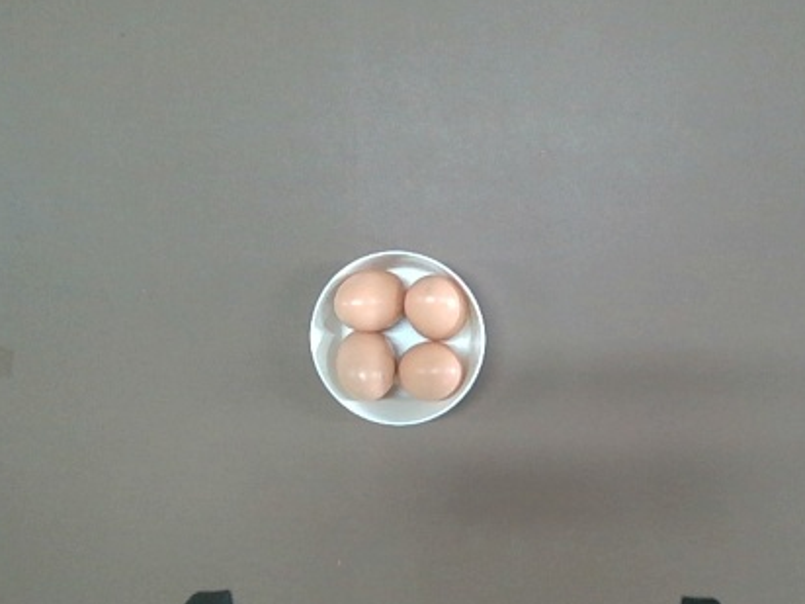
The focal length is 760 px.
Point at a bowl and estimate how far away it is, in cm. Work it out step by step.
Position in the image: (395, 409)
Endpoints: (397, 251), (397, 425)
Span in pixels = 425 - 251 = 174 px
Physical span ≈ 12.0 cm
Distance = focal length · physical span / span in pixels = 760 · 12.0 / 174 = 52.4 cm
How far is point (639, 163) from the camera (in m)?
0.538
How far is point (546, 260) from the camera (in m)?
0.548
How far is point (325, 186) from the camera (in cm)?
54.4
